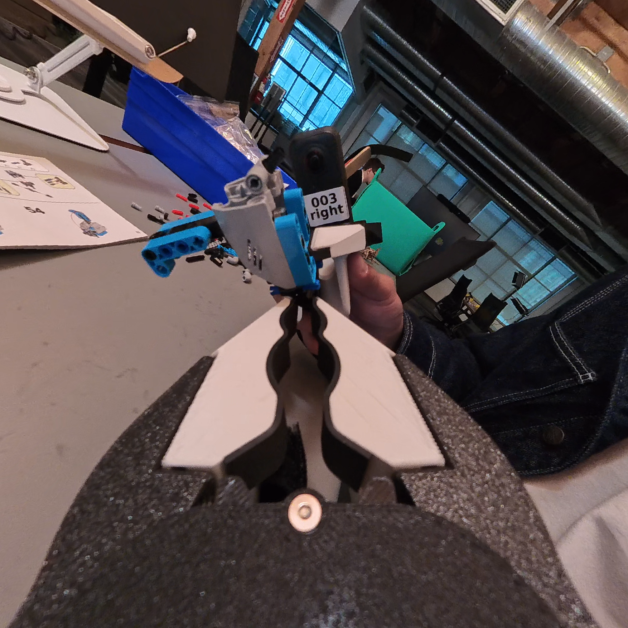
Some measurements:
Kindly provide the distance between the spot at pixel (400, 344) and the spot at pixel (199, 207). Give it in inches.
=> Measured point to point, the spot at pixel (400, 344) and the spot at pixel (199, 207) are 14.5 in apart.
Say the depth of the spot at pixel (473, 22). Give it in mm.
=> The spot at pixel (473, 22) has a depth from the camera of 2801 mm.
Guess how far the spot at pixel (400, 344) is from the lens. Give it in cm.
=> Along the camera's viewing axis, the spot at pixel (400, 344) is 30.2 cm out.
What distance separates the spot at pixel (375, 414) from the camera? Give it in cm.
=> Relative to the camera, the spot at pixel (375, 414) sits at a depth of 7.4 cm.
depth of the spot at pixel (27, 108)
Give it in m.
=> The spot at pixel (27, 108) sits 0.346 m from the camera.
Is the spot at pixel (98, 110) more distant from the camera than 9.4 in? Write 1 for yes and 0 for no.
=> 1
